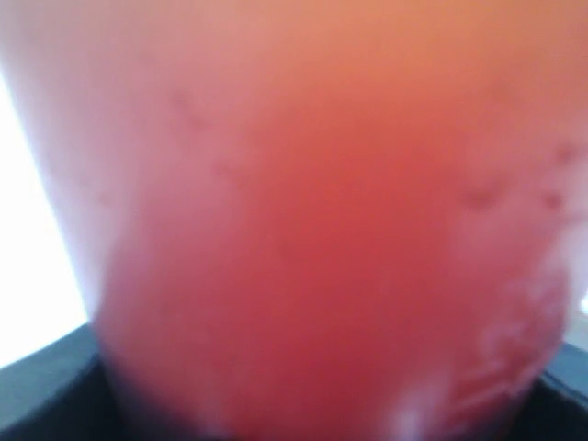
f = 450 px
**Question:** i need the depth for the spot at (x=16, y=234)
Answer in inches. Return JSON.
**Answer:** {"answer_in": 7}

